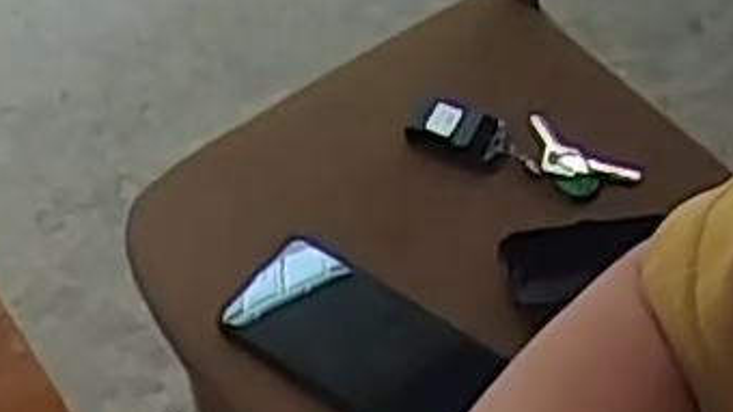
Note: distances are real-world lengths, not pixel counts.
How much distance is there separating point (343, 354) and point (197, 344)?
0.279 ft

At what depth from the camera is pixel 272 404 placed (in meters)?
0.730

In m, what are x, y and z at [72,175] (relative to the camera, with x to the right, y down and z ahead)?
(-0.292, -0.029, 1.334)

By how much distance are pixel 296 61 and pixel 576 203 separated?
66.4 cm

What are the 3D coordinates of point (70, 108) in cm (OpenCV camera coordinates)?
(-30.6, -9.9, 139.2)

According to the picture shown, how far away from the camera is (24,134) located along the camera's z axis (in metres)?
1.365

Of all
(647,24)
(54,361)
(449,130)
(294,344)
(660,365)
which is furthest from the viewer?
(647,24)

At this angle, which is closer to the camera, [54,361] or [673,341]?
[673,341]

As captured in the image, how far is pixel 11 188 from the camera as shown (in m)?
1.320

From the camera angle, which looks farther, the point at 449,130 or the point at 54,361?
the point at 54,361

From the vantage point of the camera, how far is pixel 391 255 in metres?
0.767

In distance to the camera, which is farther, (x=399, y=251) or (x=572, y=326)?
(x=399, y=251)

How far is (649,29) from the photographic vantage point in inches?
58.11

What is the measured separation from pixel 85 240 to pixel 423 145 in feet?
1.869

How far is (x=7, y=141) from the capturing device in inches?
53.40

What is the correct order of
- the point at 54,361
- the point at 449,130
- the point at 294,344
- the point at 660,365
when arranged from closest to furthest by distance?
1. the point at 660,365
2. the point at 294,344
3. the point at 449,130
4. the point at 54,361

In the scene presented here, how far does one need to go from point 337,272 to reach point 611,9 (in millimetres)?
815

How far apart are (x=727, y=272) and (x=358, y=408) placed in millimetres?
422

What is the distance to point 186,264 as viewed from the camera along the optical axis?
76.8 centimetres

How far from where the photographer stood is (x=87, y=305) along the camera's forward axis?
1.234 meters

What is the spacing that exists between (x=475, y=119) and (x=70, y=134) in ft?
2.180

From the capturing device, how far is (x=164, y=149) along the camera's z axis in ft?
4.453

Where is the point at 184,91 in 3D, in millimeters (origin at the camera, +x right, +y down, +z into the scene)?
(-188, -118, 1390)
